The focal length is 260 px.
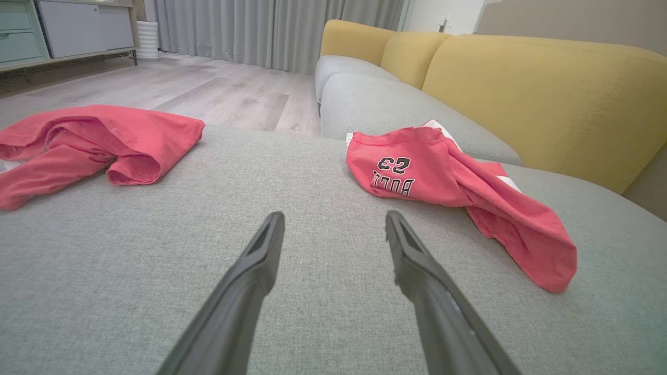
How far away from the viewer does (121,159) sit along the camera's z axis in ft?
0.862

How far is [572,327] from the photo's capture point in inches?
8.23

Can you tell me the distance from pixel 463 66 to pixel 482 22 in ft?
2.367

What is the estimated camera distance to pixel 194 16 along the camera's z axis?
10.241ft

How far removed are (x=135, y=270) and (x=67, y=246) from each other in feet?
0.215

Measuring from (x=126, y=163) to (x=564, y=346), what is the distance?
439 mm

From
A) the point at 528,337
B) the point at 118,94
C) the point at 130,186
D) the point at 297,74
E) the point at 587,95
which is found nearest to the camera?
the point at 528,337

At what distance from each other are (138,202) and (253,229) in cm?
11.9

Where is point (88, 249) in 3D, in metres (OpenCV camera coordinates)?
(-0.194, 0.040, 0.193)

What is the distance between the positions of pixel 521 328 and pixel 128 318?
29.1cm

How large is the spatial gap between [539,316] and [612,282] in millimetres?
134

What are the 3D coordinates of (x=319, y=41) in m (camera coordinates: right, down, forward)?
(-0.190, -2.096, 3.346)

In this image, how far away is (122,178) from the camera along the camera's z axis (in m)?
0.258

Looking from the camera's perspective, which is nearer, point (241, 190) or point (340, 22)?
point (241, 190)

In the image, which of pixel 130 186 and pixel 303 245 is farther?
pixel 130 186

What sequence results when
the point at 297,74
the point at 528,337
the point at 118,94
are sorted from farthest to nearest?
1. the point at 297,74
2. the point at 118,94
3. the point at 528,337

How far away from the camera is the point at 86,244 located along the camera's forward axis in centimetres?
19.6

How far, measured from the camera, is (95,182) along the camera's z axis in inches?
10.14

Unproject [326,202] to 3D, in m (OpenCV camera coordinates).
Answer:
(-0.008, 0.005, 0.283)

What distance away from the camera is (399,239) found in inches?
3.44

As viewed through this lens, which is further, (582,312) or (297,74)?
(297,74)

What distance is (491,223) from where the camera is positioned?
10.92 inches

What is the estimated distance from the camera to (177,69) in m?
2.493
